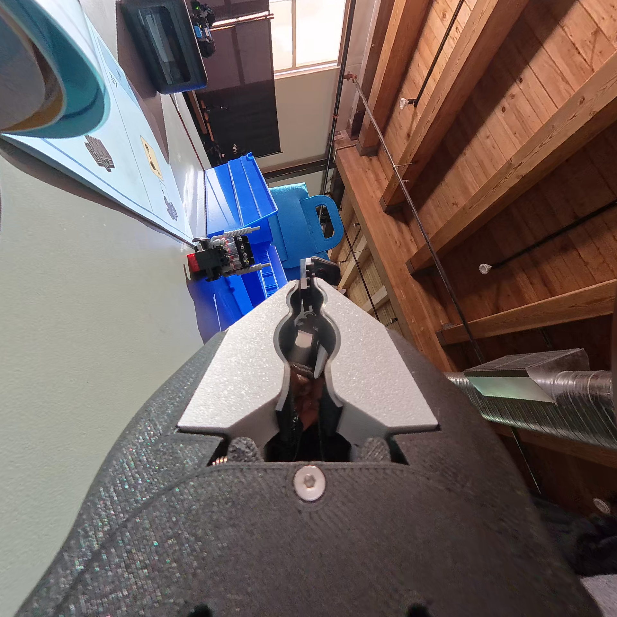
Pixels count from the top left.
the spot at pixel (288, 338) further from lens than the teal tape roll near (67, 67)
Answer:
yes
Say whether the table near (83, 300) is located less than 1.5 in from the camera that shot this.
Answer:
no
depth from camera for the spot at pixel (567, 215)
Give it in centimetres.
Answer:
That's 218.0 cm.
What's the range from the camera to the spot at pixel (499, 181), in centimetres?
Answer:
The camera is 235.5 cm from the spot at pixel (499, 181).
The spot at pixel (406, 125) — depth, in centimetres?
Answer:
I'd estimate 376.6 cm.
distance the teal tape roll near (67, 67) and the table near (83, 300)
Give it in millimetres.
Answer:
65 mm
